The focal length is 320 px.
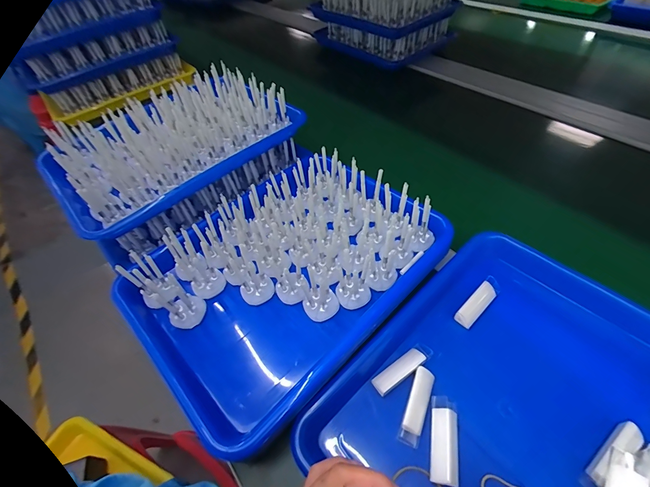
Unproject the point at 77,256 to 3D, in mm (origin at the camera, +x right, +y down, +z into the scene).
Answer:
(-1000, 53, 1286)

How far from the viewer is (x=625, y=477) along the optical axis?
0.768ft

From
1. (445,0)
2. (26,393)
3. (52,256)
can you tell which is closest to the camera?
(445,0)

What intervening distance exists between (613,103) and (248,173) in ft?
3.793

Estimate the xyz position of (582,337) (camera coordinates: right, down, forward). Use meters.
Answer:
(0.269, 0.098, 0.334)

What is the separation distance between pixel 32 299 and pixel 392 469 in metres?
1.648

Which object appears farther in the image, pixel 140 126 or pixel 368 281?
pixel 140 126

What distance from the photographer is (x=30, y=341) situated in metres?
1.121

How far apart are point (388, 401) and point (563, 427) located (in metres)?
0.153

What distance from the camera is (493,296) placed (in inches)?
13.94

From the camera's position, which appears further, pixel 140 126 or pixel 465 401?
pixel 140 126

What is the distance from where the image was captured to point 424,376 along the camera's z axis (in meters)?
0.302

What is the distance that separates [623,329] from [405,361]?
0.753ft

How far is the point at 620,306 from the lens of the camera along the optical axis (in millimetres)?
329

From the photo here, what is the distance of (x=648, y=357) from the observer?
0.308 m

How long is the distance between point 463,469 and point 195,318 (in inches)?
11.05

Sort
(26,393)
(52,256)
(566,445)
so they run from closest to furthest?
(566,445), (26,393), (52,256)

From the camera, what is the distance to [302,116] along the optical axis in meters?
0.479

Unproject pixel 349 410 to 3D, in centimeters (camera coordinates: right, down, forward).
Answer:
(2.3, 15.8, 30.0)

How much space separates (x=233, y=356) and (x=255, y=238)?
0.454 feet

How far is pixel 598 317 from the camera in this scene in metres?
0.340

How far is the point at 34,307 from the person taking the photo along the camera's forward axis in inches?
52.10
